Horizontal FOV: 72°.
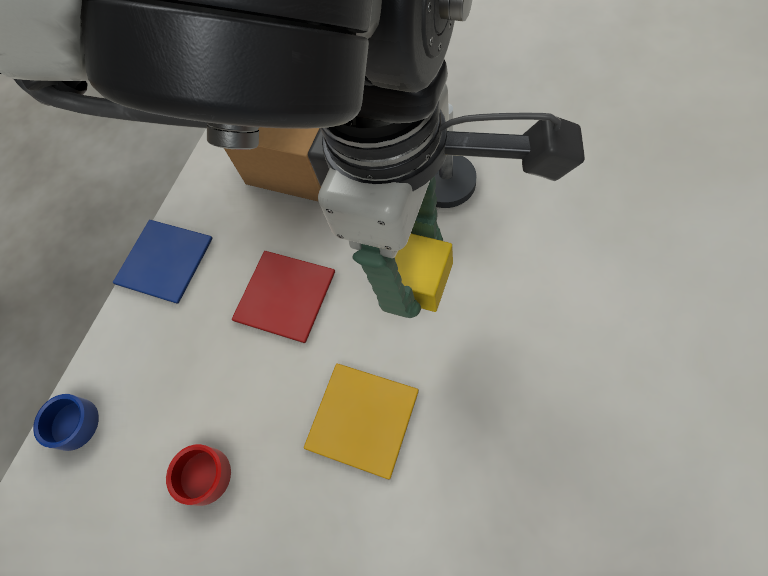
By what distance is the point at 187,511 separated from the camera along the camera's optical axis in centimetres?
50.3

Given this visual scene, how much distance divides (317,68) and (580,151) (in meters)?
0.182

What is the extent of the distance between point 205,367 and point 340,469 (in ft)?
0.602

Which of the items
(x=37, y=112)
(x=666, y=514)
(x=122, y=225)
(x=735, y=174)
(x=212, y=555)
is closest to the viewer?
(x=666, y=514)

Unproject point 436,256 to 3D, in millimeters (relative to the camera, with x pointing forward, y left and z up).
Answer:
(423, -42, 25)

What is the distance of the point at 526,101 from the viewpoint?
657 millimetres

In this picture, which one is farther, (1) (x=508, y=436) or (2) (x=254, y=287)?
(2) (x=254, y=287)

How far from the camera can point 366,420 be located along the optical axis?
1.680 feet

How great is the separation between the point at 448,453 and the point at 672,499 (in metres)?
0.197

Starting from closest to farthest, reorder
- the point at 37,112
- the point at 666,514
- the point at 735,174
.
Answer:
the point at 666,514 → the point at 735,174 → the point at 37,112

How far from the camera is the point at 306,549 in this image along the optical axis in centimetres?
47.7

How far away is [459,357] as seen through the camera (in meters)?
0.533

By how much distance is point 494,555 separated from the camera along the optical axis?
45.7 centimetres

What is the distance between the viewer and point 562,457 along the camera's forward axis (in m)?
0.483

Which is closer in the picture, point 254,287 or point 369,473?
point 369,473

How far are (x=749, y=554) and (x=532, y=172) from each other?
0.394 m

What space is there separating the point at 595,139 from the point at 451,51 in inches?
9.07

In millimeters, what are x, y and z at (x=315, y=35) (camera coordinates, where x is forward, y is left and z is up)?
(126, 16, 61)

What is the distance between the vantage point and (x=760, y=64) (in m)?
0.638

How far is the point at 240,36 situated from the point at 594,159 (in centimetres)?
57.2

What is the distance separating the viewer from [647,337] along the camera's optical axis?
51.9cm

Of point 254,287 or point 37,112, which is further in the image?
point 37,112

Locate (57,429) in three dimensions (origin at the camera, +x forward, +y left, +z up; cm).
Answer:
(54.8, 34.1, -14.8)
